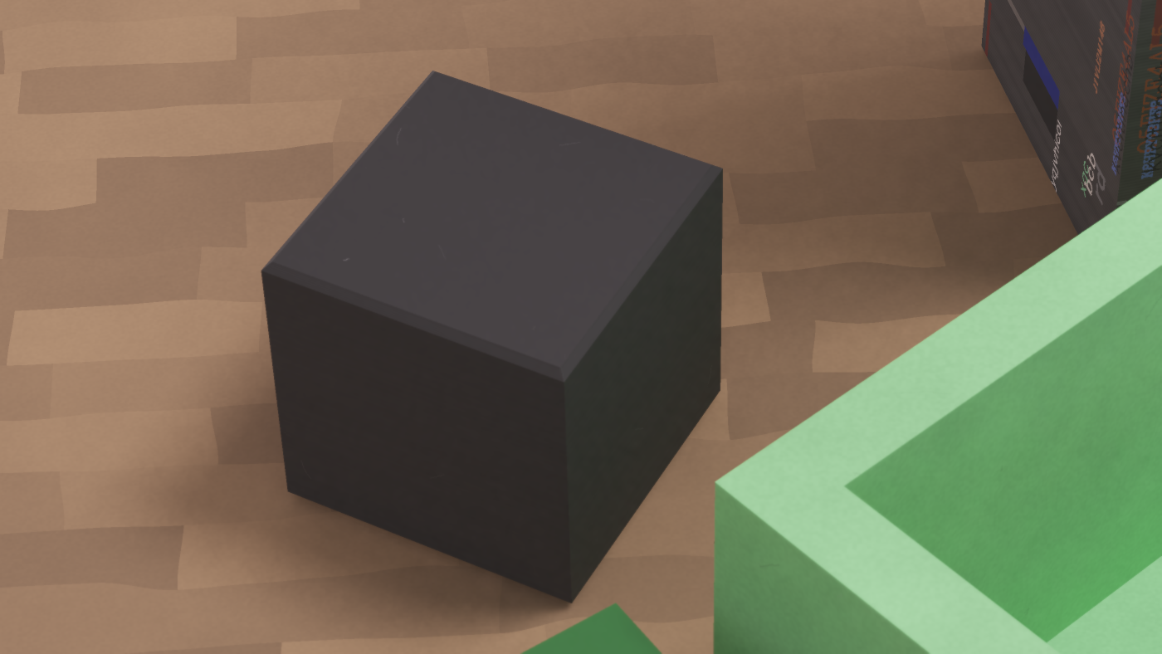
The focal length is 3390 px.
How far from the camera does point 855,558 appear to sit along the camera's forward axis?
1.489 ft

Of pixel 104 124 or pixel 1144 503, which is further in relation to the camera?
pixel 104 124

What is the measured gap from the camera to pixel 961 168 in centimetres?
62.0

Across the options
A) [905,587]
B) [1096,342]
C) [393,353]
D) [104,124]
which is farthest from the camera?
[104,124]

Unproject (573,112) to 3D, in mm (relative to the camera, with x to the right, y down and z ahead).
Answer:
(-1, -40, 633)

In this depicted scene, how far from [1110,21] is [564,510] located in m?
0.126

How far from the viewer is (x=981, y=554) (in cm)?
50.4

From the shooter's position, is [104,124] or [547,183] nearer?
[547,183]

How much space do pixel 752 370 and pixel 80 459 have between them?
115 mm

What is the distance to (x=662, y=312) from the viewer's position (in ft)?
1.771

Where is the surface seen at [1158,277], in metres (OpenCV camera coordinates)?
(0.084, -0.007, 0.494)

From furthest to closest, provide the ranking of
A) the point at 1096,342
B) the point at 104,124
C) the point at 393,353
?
the point at 104,124 → the point at 393,353 → the point at 1096,342

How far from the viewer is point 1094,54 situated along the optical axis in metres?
0.578

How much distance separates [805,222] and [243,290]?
10.1 cm

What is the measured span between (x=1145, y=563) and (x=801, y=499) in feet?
0.344

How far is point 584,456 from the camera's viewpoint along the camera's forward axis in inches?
20.82

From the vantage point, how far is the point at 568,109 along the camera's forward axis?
0.634 meters

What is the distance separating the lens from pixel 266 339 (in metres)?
0.592

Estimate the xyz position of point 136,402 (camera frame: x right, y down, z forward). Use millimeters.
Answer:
(-76, 13, 582)

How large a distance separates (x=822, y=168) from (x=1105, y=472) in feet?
0.396

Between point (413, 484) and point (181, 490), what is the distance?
4.5cm

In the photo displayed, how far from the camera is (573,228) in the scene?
532 mm

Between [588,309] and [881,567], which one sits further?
[588,309]
